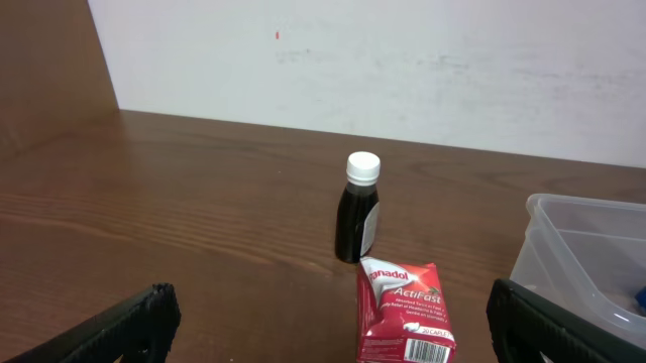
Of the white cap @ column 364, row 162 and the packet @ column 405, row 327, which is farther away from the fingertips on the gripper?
The white cap
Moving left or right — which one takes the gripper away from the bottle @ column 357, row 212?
Left
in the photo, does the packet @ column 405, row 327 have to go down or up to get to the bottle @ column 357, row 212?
Up
